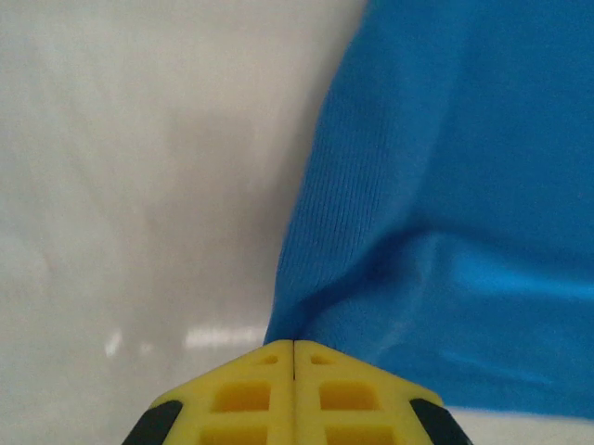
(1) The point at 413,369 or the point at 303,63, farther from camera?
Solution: The point at 413,369
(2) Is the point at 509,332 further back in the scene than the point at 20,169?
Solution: Yes
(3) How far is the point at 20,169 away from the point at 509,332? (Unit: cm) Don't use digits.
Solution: Twenty-two centimetres
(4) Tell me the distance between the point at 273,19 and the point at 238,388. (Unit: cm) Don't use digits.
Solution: Twelve centimetres
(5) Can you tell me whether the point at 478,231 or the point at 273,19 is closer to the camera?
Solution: The point at 273,19
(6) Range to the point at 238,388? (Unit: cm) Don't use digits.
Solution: Seven centimetres
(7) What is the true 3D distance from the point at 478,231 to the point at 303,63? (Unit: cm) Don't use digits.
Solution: Eleven centimetres
